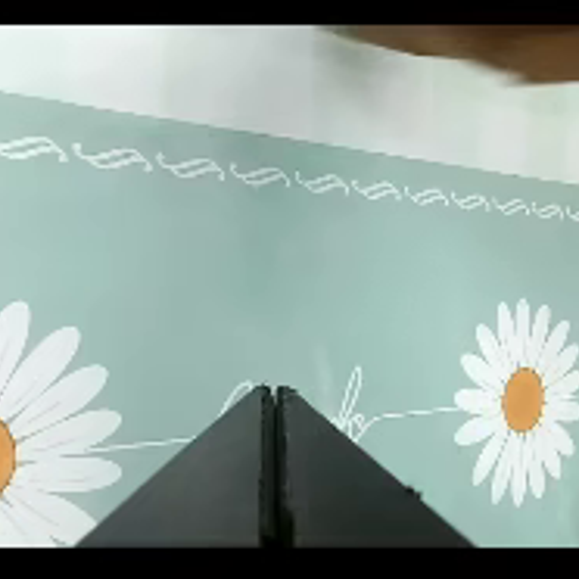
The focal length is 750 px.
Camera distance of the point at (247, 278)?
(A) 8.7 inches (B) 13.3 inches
B
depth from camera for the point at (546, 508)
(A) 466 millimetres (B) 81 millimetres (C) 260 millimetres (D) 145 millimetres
A
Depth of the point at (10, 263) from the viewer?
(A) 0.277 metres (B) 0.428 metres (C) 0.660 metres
A
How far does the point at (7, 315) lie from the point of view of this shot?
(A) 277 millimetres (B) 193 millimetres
A
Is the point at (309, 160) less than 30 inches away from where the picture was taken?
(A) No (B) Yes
B
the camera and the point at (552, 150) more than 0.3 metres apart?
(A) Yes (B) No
A
